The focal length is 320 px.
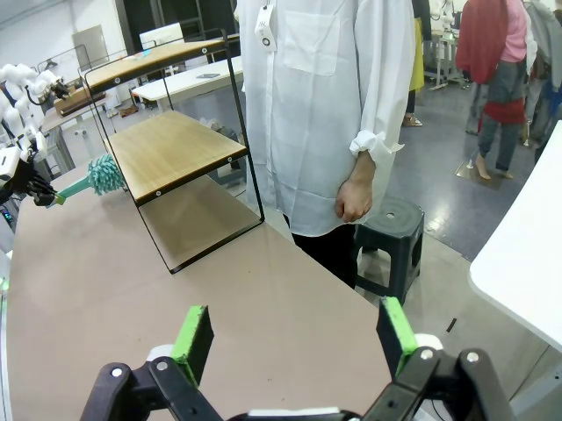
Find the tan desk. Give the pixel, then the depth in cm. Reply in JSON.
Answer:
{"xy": [133, 281], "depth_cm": 53.3}

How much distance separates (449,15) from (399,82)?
154.50 inches

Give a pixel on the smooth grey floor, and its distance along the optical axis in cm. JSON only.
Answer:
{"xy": [448, 167], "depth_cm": 224.3}

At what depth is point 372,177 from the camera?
0.646 metres

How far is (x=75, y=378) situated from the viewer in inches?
14.75

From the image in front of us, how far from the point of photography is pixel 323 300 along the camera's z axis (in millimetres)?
456

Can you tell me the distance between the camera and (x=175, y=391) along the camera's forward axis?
8.3 centimetres

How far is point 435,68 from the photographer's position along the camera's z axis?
12.357ft

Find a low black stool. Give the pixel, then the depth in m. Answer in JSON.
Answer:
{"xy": [392, 224], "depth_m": 1.205}

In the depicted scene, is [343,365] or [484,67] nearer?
[343,365]

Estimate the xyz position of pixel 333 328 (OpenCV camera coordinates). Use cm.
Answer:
(7.1, 15.2, 41.6)

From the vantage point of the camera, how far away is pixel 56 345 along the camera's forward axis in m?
0.423

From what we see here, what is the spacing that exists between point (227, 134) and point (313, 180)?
5.532 ft

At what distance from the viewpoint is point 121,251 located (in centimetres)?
60.3

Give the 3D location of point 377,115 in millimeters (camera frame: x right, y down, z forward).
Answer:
(189, -205, 585)

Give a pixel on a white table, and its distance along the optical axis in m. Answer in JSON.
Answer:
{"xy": [527, 254], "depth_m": 0.446}

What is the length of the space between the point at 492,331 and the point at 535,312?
1000 millimetres

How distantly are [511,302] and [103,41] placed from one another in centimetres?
627.2

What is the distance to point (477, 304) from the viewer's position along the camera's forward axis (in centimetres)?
124.5

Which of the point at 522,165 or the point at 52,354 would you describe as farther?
the point at 522,165

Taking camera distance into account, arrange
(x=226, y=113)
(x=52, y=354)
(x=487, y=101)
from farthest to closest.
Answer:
(x=226, y=113) → (x=487, y=101) → (x=52, y=354)
